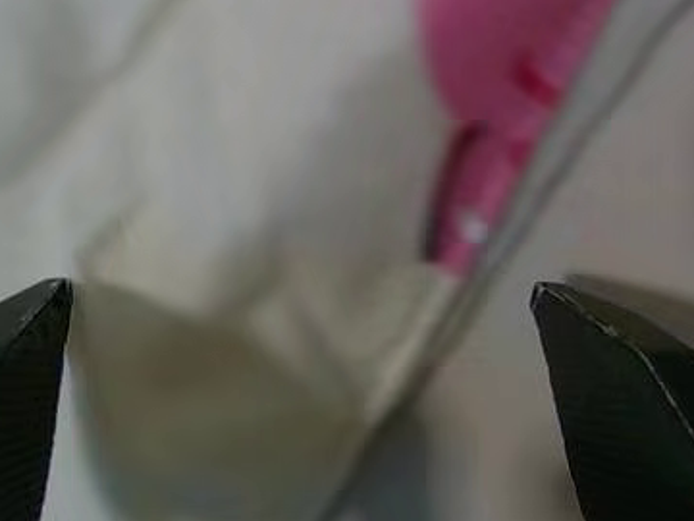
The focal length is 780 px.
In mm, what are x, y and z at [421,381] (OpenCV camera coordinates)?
(10, 17, 119)

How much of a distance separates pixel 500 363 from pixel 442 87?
40 millimetres

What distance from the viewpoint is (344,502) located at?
0.12m

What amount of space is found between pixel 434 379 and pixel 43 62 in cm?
7.6

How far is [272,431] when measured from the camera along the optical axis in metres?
0.11

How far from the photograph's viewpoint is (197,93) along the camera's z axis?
11.4cm

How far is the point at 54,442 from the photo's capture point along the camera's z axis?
11.1cm

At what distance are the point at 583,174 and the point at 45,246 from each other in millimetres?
79

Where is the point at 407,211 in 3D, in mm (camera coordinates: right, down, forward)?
(8, -7, 115)

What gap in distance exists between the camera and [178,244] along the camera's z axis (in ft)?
0.36

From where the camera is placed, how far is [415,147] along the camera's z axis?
11.3 cm

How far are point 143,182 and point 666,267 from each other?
0.07 metres

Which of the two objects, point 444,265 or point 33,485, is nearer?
point 33,485

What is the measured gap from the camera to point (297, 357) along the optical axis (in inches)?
4.48

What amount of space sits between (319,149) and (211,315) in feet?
0.09

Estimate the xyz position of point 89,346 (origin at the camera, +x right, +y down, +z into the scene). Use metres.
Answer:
(-0.036, 0.012, 0.111)

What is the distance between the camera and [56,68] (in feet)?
0.38

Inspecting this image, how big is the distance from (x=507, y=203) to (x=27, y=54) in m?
0.08

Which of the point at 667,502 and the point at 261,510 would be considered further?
the point at 261,510

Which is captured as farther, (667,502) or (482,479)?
(482,479)

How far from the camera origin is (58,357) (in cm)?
10.6
